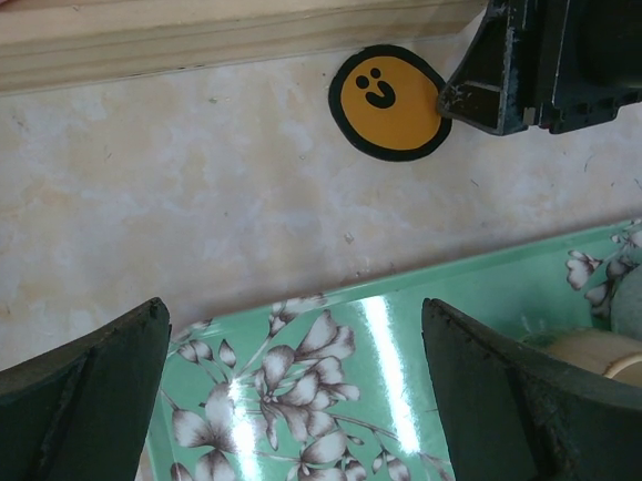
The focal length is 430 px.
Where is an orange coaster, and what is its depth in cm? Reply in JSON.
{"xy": [384, 89], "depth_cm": 30.1}
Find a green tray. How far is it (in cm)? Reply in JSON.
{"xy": [295, 412], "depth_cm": 27.4}
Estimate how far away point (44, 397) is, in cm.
7.7
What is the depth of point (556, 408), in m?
0.071
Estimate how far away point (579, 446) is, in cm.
6.5
